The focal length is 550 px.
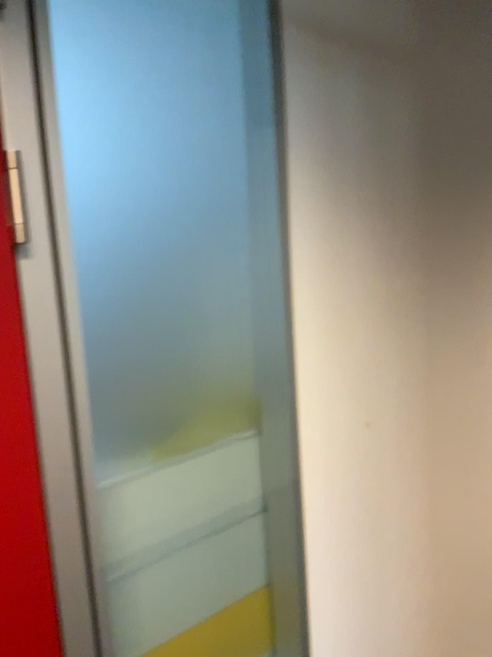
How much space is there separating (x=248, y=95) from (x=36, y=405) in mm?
703

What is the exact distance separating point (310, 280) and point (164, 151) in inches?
14.9

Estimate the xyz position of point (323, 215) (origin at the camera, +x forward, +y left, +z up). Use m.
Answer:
(1.14, -0.16, 0.22)

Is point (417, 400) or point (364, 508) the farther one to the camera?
point (417, 400)

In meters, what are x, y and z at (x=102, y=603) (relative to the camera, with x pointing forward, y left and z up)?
(0.92, 0.24, -0.47)

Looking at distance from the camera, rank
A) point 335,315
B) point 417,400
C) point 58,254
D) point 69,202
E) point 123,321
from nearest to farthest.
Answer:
1. point 58,254
2. point 69,202
3. point 123,321
4. point 335,315
5. point 417,400

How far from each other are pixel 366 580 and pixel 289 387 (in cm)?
54

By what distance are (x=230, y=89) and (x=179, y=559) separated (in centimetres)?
92

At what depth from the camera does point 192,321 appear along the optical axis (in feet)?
3.51

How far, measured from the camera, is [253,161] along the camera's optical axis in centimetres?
110

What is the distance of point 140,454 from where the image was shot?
103 cm

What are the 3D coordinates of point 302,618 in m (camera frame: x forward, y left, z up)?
(1.18, -0.12, -0.63)

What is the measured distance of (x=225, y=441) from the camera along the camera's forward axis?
45.3 inches

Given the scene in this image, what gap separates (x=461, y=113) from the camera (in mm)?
1513

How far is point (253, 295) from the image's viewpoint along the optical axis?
44.8 inches

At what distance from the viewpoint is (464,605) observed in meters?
1.73

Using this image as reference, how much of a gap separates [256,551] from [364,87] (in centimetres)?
105

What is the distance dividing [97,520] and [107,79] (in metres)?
0.73

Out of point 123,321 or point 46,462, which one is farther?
point 123,321

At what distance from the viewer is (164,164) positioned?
40.1 inches

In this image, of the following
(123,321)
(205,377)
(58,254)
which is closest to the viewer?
(58,254)

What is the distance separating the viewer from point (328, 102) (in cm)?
113

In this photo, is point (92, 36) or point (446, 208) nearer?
point (92, 36)
